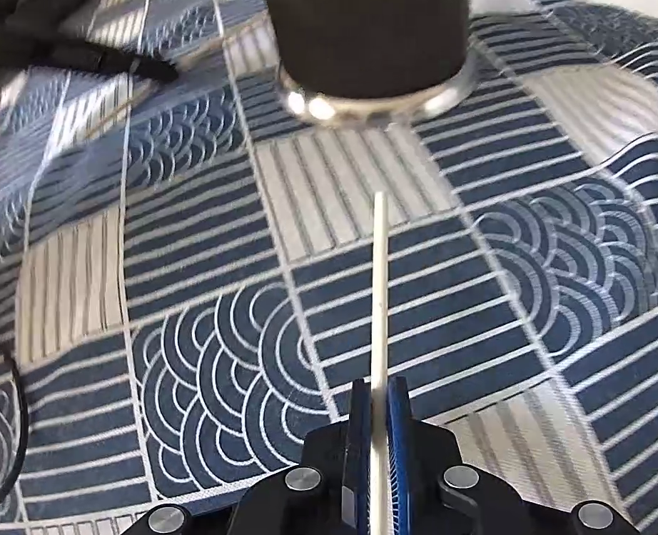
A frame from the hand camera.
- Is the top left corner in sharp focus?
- No, the top left corner looks blurry.
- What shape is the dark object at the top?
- It looks like a cylinder with a round base.
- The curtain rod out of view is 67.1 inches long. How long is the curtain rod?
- 67.1 inches
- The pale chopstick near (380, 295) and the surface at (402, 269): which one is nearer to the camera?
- the pale chopstick near (380, 295)
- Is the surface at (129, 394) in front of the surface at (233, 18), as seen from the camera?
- yes
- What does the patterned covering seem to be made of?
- Woven fabric
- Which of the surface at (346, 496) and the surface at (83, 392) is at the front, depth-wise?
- the surface at (346, 496)
